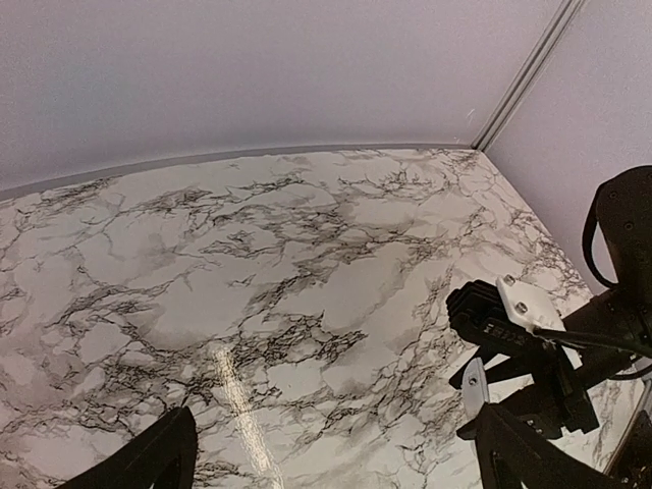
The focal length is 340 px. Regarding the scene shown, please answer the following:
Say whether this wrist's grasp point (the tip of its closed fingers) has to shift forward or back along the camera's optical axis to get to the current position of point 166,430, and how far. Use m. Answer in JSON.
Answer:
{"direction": "back", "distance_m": 0.017}

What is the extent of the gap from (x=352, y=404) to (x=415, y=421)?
75 millimetres

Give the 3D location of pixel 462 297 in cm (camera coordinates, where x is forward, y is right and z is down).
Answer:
(18.2, 7.3, 2.6)

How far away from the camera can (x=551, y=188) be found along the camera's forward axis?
0.70 metres

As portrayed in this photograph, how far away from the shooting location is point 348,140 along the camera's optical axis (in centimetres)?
64.1

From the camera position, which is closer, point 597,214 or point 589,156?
point 597,214

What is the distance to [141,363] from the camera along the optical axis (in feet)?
0.96

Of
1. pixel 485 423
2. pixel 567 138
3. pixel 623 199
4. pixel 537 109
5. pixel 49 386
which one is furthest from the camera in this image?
pixel 537 109

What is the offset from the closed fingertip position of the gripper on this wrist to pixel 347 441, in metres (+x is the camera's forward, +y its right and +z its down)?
(0.216, 0.015, 0.137)

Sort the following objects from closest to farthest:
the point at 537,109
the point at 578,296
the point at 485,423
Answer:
the point at 485,423 → the point at 578,296 → the point at 537,109

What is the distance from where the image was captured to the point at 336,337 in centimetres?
37.9

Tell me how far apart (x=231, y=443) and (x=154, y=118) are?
0.43 metres

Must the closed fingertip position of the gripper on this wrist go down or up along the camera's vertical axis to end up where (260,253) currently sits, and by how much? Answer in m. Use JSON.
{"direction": "up", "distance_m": 0.051}

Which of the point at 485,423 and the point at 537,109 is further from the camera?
the point at 537,109

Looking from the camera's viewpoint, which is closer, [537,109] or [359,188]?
[359,188]

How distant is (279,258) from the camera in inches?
16.51

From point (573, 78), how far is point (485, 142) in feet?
0.96

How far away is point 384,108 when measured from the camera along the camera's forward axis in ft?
2.00

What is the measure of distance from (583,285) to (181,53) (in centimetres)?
84.3

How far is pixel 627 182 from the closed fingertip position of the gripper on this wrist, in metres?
0.21

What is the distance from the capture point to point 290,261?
16.61 inches

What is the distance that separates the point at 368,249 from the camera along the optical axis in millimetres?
472

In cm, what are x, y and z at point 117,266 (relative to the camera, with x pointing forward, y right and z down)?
(34.3, -24.6, 1.7)

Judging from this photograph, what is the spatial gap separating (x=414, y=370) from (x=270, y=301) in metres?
0.19

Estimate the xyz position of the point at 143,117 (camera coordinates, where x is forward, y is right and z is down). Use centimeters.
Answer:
(41.3, -26.8, -19.0)

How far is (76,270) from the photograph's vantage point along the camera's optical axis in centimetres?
32.1

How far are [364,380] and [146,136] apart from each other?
17.58 inches
